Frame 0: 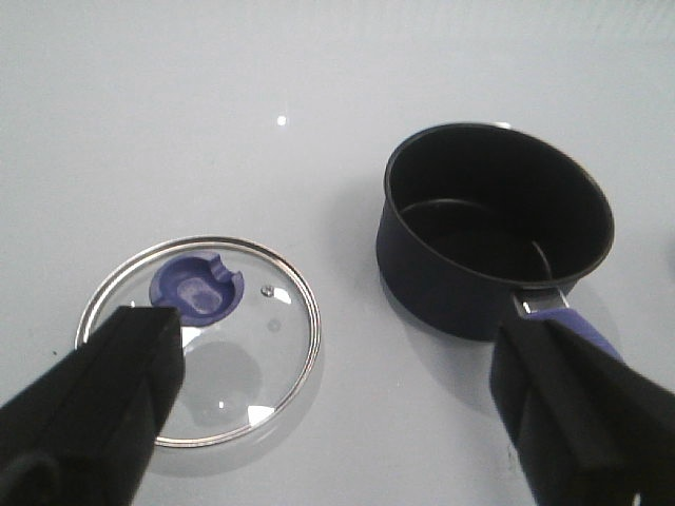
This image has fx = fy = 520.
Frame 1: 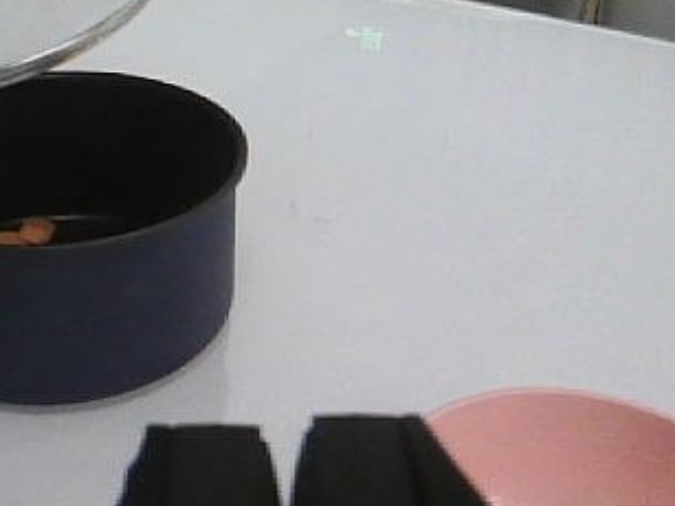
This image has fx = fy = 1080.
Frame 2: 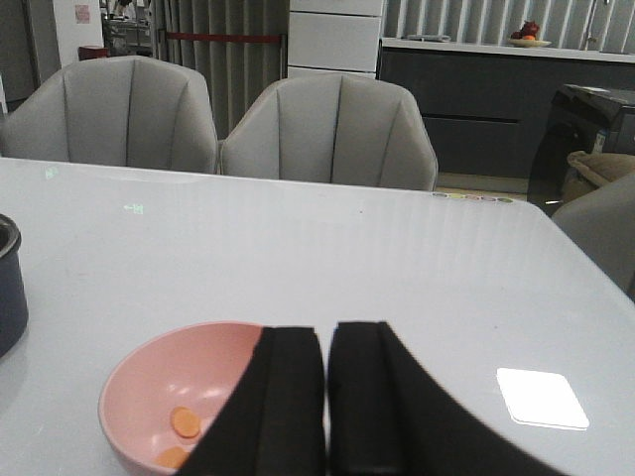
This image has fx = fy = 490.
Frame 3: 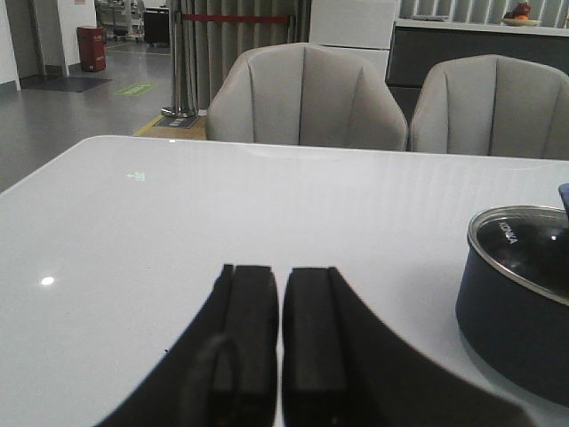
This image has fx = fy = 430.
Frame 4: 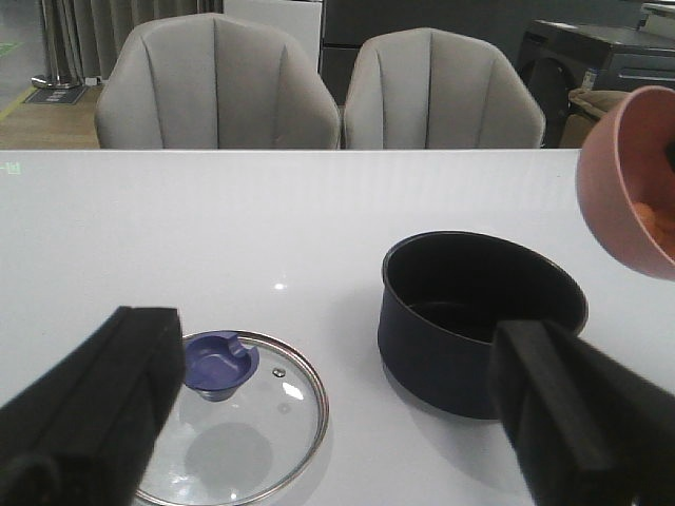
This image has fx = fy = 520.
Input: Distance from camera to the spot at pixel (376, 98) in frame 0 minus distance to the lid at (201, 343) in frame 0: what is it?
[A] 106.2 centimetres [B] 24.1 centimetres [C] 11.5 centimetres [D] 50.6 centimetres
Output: B
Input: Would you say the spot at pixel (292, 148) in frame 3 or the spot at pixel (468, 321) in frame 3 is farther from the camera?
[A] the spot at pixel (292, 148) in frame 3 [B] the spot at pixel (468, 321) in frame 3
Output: A
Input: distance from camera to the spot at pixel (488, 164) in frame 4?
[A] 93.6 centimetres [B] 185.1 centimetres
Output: A
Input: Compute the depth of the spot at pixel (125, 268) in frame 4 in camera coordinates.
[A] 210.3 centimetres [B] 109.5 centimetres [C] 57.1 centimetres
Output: C
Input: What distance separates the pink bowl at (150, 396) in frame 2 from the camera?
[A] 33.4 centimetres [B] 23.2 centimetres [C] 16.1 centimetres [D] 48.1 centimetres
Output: A
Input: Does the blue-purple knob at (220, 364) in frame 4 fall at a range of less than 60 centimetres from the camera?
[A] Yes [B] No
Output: A
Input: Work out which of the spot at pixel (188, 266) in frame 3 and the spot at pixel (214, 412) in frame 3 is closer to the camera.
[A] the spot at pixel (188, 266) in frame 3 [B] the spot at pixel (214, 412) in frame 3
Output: B
